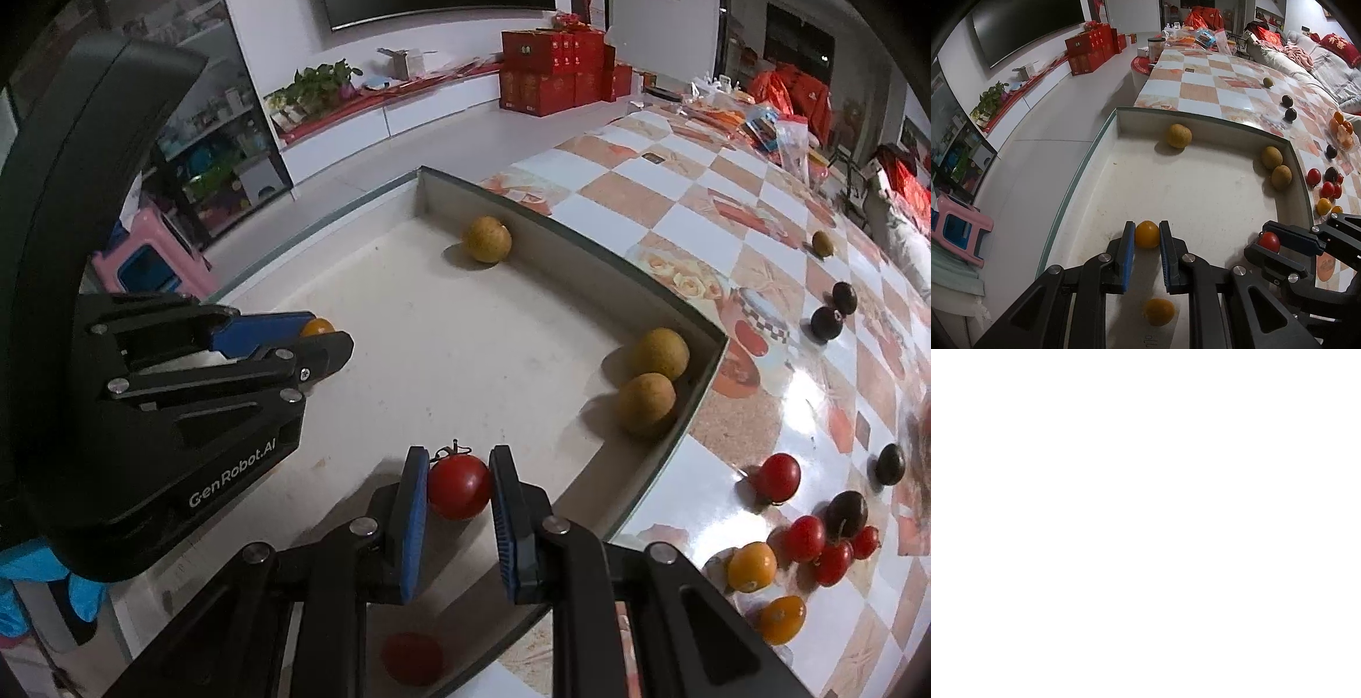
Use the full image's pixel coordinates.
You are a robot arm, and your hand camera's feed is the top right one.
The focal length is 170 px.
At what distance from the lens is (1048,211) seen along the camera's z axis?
771 millimetres

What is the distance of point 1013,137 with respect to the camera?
1.117 meters

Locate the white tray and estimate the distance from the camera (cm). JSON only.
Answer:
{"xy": [1199, 192], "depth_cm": 14.4}

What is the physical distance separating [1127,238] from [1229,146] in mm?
147

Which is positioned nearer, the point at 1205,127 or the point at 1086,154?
the point at 1086,154

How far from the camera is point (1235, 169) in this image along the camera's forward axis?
154mm

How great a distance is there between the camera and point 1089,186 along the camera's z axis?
0.143 metres

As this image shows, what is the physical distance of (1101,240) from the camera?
0.127 meters

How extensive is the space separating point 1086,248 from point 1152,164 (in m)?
0.101

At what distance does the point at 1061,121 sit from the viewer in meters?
1.135

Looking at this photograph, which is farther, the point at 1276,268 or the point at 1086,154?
the point at 1086,154

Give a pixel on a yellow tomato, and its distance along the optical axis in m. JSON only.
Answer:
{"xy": [1146, 234], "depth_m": 0.109}

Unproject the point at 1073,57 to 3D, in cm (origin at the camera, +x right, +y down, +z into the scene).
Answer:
(-91.1, -154.1, 143.8)

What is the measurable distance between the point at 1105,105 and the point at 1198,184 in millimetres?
1266

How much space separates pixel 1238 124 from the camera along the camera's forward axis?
0.148 meters

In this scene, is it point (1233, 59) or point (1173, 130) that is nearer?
point (1173, 130)

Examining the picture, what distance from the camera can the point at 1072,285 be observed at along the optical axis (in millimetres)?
61

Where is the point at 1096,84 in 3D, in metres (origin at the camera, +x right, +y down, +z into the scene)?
(-0.522, -1.020, 1.414)

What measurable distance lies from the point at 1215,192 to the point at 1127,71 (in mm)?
1878
